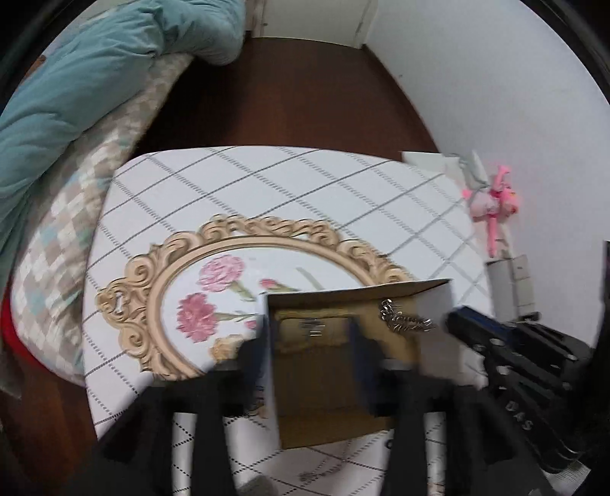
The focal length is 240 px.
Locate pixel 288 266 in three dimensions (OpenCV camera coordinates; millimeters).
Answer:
(-20, 8, 243)

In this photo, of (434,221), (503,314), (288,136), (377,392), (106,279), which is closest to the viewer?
(377,392)

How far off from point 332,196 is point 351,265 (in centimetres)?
9.0

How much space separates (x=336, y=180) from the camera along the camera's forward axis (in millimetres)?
289

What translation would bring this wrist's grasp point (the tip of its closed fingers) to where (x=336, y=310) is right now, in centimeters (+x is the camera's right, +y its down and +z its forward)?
(2.9, 1.6, 9.8)

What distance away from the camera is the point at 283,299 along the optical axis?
18.2 centimetres

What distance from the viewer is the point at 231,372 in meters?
0.077

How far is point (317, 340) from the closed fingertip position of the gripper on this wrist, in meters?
0.102

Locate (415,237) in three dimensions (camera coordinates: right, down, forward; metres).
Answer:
(0.143, -0.029, 0.285)

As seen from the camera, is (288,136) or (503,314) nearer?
(503,314)

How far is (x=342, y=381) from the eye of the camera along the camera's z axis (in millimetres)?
214

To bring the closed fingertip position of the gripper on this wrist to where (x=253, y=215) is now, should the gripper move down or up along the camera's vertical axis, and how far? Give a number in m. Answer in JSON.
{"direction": "up", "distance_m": 0.084}

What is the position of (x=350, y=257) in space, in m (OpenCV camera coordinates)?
(0.048, -0.003, 0.259)

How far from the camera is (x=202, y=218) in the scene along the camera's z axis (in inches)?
9.49

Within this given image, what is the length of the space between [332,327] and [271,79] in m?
1.336

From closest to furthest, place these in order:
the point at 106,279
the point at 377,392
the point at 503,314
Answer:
the point at 377,392 → the point at 106,279 → the point at 503,314

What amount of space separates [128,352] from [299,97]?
122.3cm

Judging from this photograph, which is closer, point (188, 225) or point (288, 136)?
point (188, 225)

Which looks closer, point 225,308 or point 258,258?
point 225,308

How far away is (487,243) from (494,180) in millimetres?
222

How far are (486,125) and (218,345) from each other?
3.509ft

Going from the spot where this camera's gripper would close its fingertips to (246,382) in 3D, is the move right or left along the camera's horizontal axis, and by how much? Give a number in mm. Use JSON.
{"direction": "left", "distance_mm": 23}

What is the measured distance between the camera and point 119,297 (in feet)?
0.640

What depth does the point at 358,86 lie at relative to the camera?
112.2cm

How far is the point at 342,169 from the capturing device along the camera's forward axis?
0.297 m

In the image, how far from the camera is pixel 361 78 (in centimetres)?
117.1

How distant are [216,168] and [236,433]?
30.3cm
